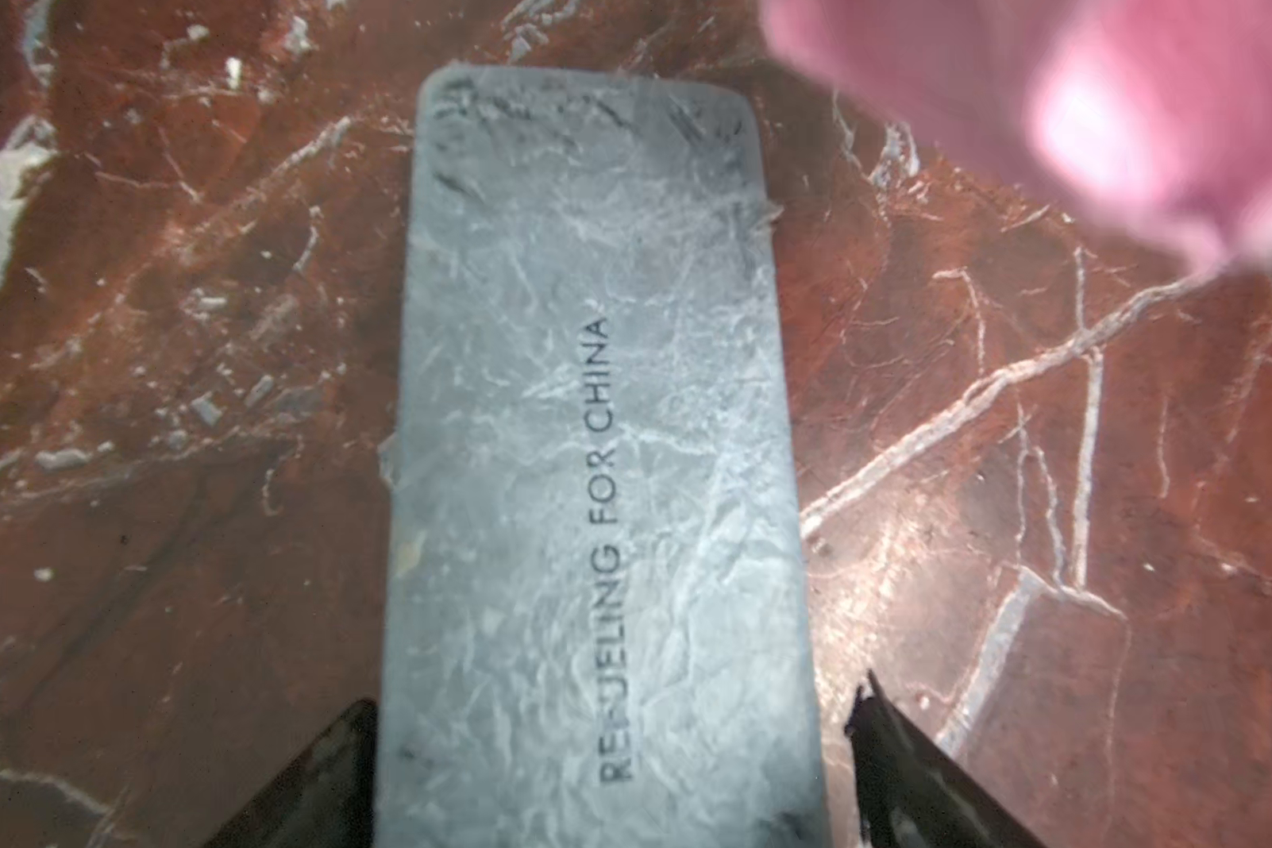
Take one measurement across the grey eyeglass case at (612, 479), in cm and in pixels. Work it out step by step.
Physical size: about 6.6 cm
Endpoints: (387, 479), (795, 479)
Apparent size = 795 - 387 = 408 px
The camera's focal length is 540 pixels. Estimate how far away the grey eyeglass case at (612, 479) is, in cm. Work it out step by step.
Depth = focal length * physical size / apparent size = 540 * 6.6 / 408 = 8.7 cm
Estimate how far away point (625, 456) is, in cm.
8.7
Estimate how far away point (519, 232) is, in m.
0.094
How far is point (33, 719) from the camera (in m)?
0.108
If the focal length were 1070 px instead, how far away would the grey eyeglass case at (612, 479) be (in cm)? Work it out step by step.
Depth = focal length * physical size / apparent size = 1070 * 6.6 / 408 = 17.3 cm
